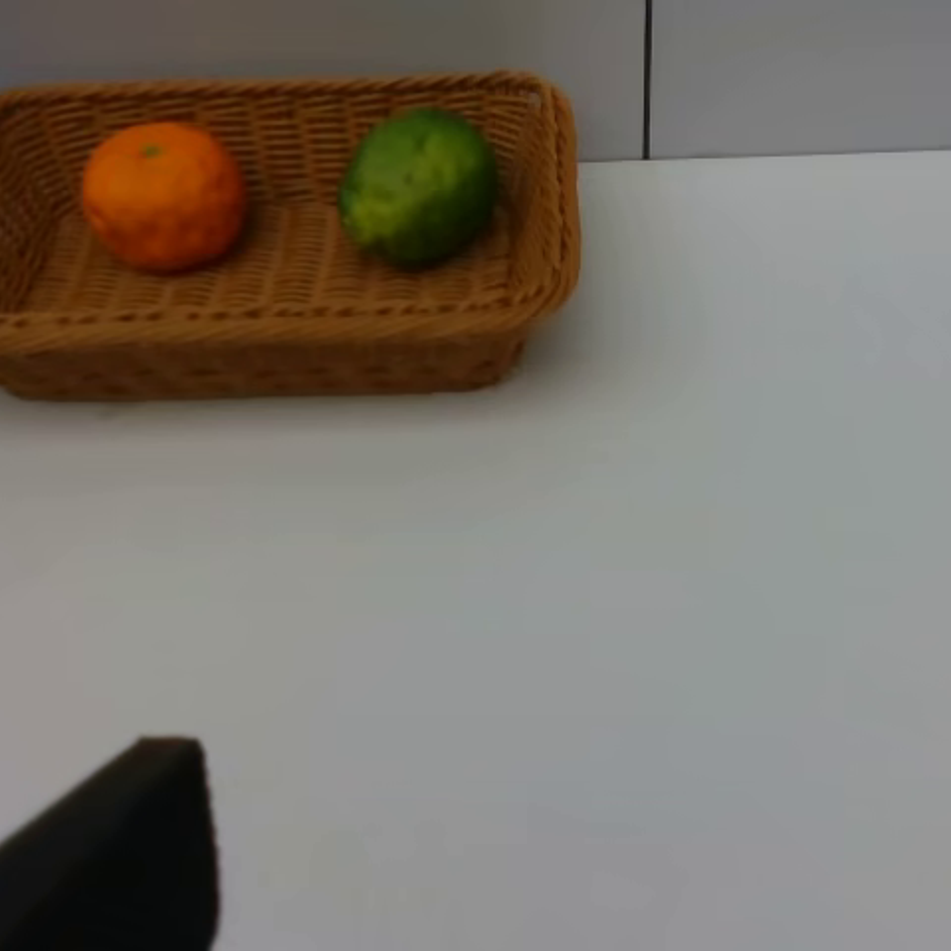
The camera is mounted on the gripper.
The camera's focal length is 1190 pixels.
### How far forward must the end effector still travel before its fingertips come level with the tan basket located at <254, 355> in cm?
39.7 cm

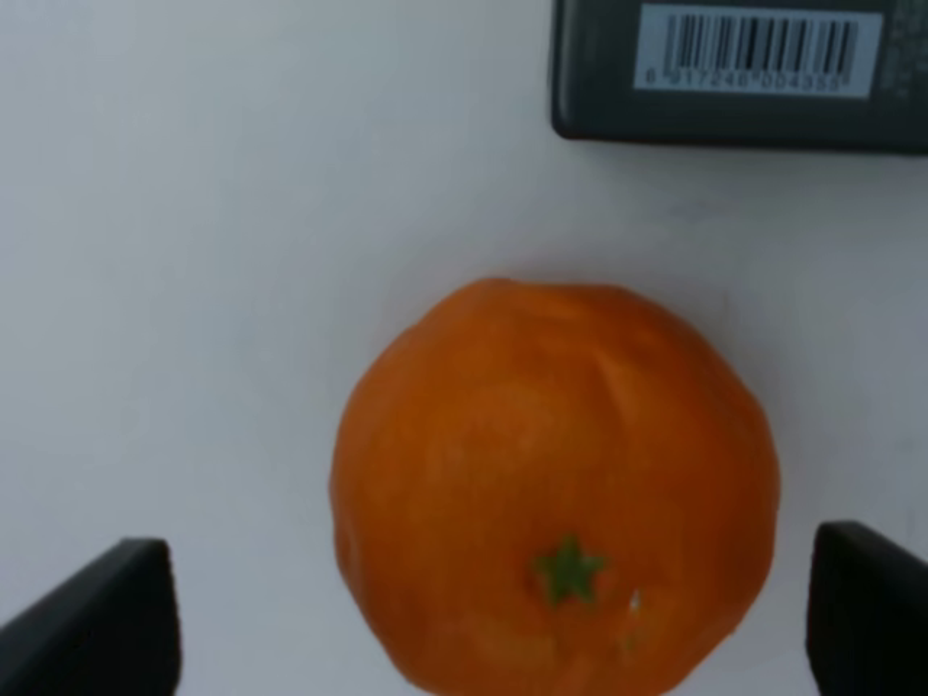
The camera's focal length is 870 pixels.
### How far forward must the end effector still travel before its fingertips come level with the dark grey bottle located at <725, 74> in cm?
4.9 cm

